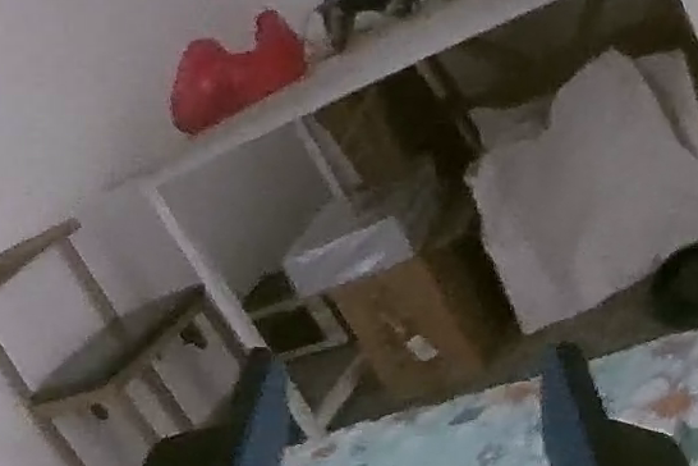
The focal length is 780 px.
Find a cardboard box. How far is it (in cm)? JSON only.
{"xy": [431, 321], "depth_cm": 156.0}
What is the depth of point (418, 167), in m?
1.814
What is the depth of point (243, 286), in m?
2.288
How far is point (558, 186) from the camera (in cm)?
158.3
